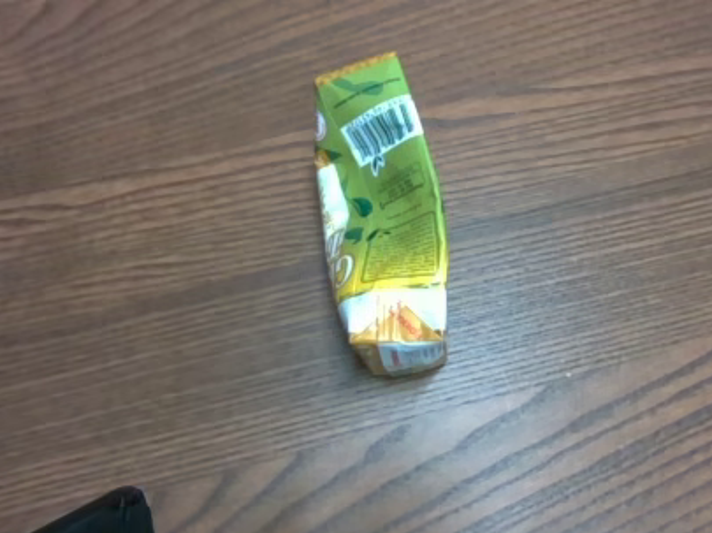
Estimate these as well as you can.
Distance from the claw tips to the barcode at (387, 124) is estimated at 7 inches.
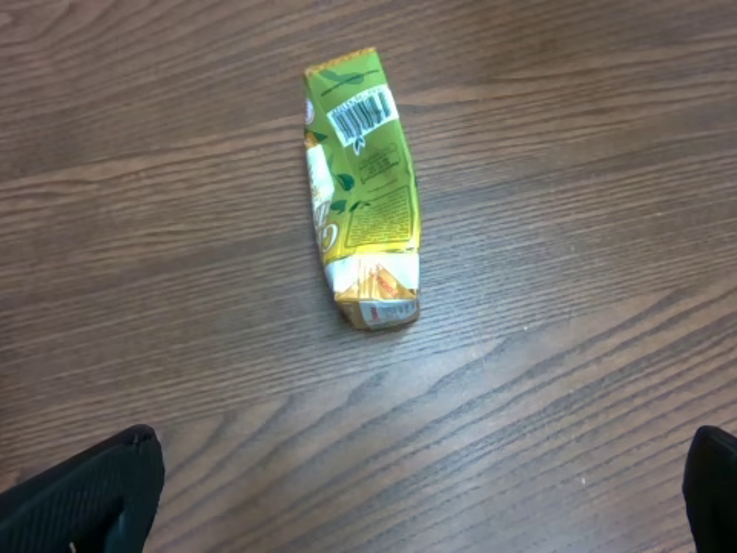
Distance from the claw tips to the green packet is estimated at 7 inches.
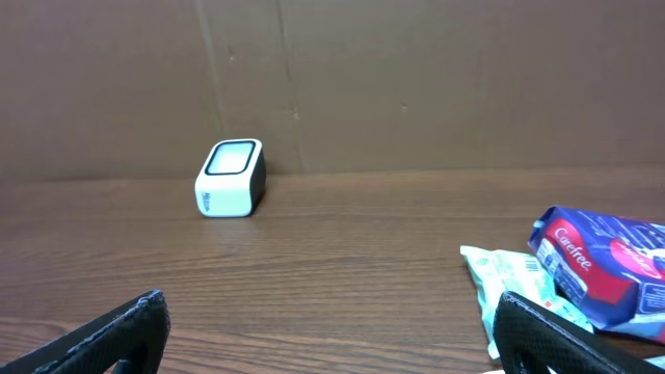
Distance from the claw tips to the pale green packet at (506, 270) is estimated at 11 inches.
